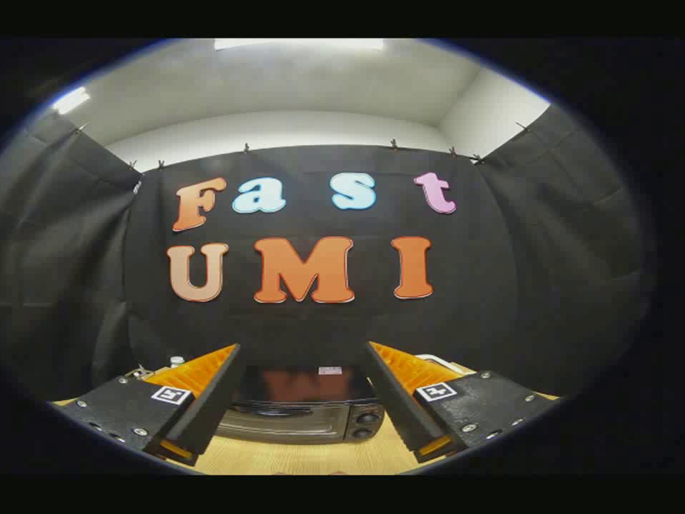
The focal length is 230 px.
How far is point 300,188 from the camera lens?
0.843 metres

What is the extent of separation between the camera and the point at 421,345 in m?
0.756

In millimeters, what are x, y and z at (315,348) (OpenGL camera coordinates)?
(-81, -350, -728)

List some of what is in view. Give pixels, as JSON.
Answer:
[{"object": "oven", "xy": [303, 412]}, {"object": "table", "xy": [297, 460]}]

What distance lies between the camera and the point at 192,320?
0.715 meters

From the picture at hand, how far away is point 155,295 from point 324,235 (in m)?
0.749

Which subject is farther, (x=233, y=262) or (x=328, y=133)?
(x=328, y=133)

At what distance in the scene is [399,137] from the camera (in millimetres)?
1795

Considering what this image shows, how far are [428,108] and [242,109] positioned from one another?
5.643ft

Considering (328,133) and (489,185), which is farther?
(328,133)

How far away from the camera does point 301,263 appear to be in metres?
0.779

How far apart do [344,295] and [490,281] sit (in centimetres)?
61.4

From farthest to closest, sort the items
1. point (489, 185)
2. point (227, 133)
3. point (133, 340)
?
1. point (227, 133)
2. point (489, 185)
3. point (133, 340)

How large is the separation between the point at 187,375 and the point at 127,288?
3.536 feet

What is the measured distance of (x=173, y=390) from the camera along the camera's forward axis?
6.0 centimetres

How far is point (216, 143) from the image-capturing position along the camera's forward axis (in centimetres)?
147.9

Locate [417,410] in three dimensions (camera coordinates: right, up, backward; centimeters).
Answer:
(3.2, -6.5, -6.6)

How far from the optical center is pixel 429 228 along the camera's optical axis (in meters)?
0.846
